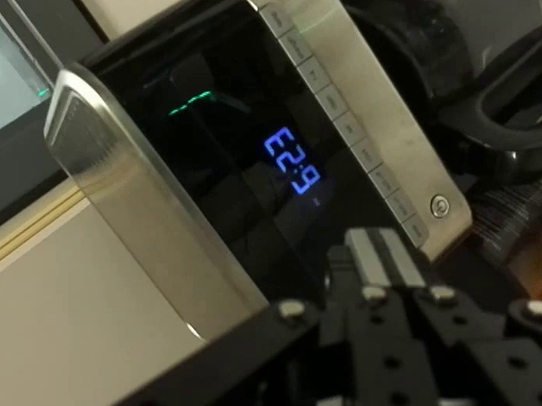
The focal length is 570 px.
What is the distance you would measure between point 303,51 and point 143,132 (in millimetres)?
91

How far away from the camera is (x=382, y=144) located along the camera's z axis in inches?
11.82

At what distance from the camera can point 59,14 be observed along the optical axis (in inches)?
24.35

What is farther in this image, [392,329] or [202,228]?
[202,228]

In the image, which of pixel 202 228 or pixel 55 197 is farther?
pixel 55 197

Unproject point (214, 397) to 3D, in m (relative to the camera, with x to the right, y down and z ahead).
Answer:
(-0.009, 0.033, 0.096)

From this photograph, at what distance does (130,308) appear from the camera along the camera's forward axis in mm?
562

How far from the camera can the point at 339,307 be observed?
13.3 centimetres

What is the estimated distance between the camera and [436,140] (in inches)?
13.80

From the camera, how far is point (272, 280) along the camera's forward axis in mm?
270

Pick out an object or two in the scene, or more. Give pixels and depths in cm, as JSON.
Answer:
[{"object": "coffee machine", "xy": [300, 114], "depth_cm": 28.5}, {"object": "display", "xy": [291, 161], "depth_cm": 28.1}]

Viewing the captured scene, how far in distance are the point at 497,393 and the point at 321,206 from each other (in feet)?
0.640

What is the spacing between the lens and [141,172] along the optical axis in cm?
25.9

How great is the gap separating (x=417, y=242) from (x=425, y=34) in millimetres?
139

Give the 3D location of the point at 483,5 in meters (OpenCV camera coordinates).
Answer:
(0.136, -0.127, 0.370)

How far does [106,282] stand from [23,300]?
0.075 metres

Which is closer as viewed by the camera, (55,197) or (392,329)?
(392,329)

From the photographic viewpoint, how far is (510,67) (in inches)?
14.77
